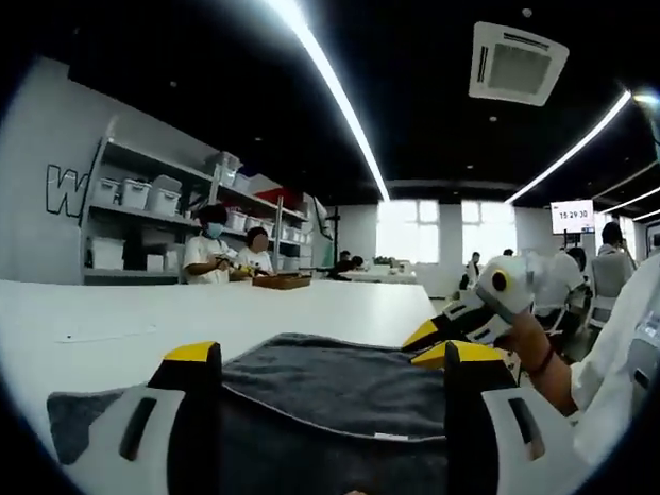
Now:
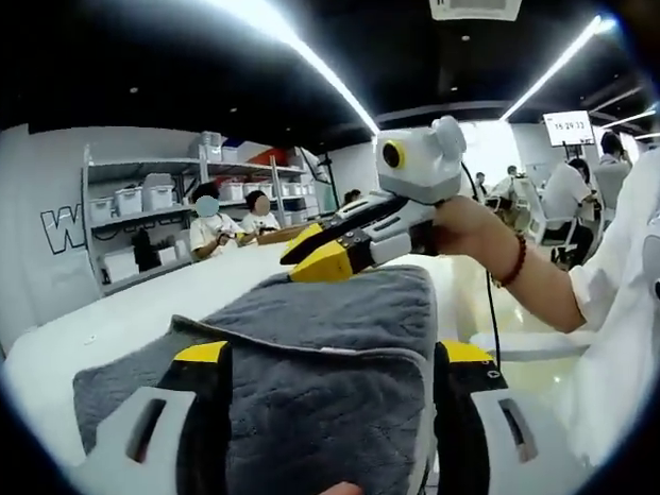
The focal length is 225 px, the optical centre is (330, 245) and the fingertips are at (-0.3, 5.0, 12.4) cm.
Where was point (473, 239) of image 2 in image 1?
[522, 342]
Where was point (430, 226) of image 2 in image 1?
[505, 336]
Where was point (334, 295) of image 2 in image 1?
[361, 373]
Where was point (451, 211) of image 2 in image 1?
[518, 324]
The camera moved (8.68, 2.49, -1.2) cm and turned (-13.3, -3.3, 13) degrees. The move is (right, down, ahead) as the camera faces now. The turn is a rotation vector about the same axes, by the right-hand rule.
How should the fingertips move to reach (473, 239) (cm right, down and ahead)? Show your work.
Same point in image 1: (522, 342)
Lens distortion: too large to triangulate
Estimated depth ≈ 20.0 cm
Right of the camera ≈ 14.9 cm
Down from the camera ≈ -0.6 cm
Offset = (right, down, depth) - fingertips = (14.9, -0.6, 20.0) - (-0.3, 5.0, 12.4) = (15.2, -5.6, 7.6) cm
Between the fingers? no
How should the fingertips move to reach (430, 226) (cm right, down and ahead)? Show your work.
Same point in image 1: (505, 336)
Lens distortion: too large to triangulate
Estimated depth ≈ 18.6 cm
Right of the camera ≈ 8.9 cm
Down from the camera ≈ -1.7 cm
Offset = (right, down, depth) - fingertips = (8.9, -1.7, 18.6) - (-0.3, 5.0, 12.4) = (9.2, -6.7, 6.2) cm
Between the fingers? no
